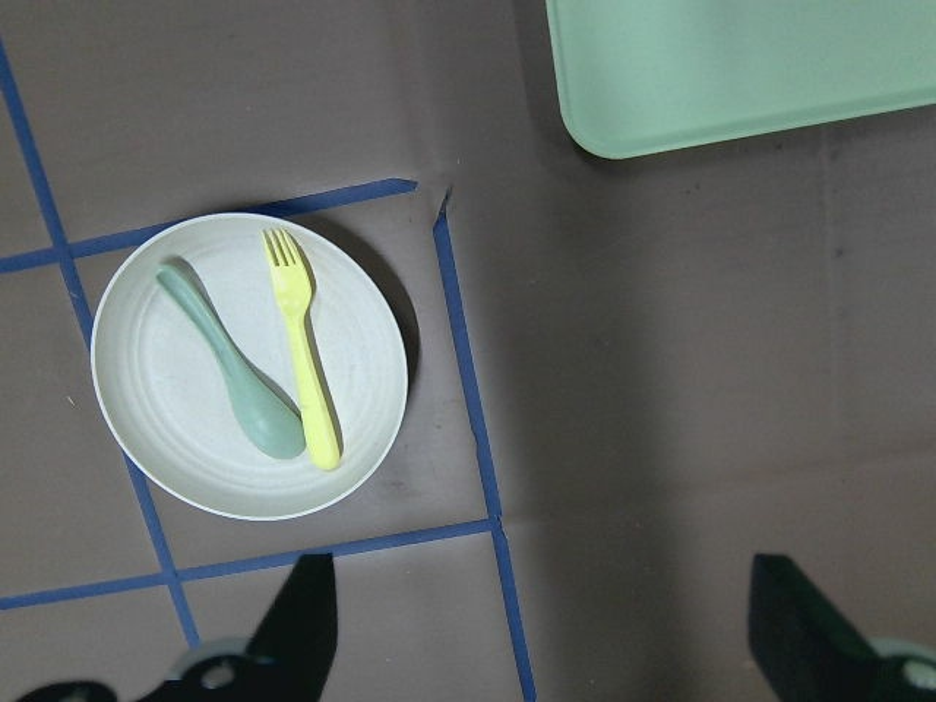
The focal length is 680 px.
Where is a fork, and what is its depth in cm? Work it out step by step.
Position in the image: (287, 269)
Edge pixels: (280, 228), (331, 468)
Size in the image = √((331 − 280)² + (468 − 228)²) = 245 px
Real size ≈ 16.2 cm
Distance = focal length × real size ÷ size in the image = 680 × 16.2 ÷ 245 = 45.0 cm
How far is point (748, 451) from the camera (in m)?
0.47
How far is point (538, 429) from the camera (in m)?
0.47
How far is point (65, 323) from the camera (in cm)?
45.3
